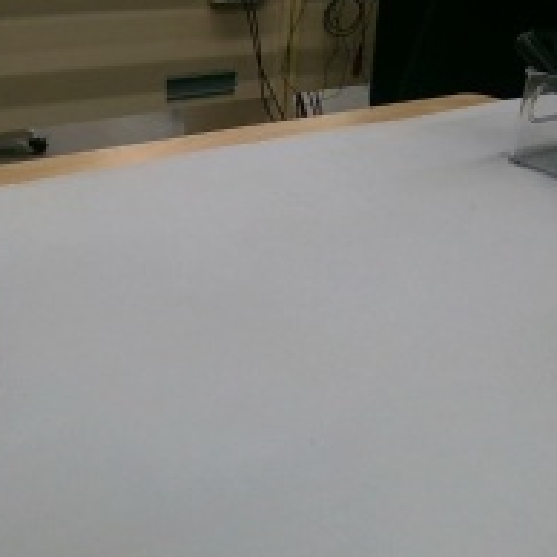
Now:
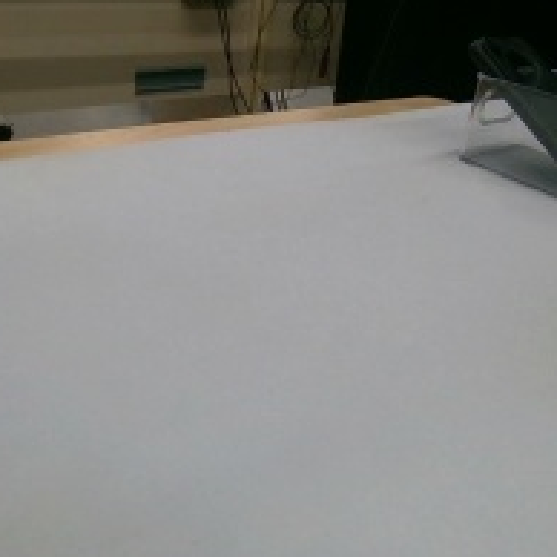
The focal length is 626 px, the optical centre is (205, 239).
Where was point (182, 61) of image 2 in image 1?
[212, 66]
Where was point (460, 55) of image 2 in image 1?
[507, 49]
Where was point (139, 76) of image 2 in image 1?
[170, 83]
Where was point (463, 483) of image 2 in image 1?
[538, 544]
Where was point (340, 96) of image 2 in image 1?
[376, 97]
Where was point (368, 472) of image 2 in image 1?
[427, 531]
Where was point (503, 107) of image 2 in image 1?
[556, 103]
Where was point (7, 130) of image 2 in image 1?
[41, 143]
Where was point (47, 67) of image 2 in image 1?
[78, 79]
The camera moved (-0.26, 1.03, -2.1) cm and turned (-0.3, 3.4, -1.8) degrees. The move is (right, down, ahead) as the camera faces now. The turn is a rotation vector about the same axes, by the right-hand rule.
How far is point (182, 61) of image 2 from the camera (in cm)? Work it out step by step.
In image 1: (212, 66)
Lens distortion: small
Without the rotation = (212, 66) rotated by (0.3, -3.4, 1.8) degrees = (180, 62)
Shift in x = 180 - 182 = -2 px, too small to triangulate
Depth ≈ 168.8 cm
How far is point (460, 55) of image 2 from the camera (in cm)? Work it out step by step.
In image 1: (507, 49)
Lens distortion: small
Without the rotation = (507, 49) rotated by (0.3, -3.4, 1.8) degrees = (469, 59)
Shift in x = 469 - 460 = 9 px, too small to triangulate
Depth ≈ 134.0 cm
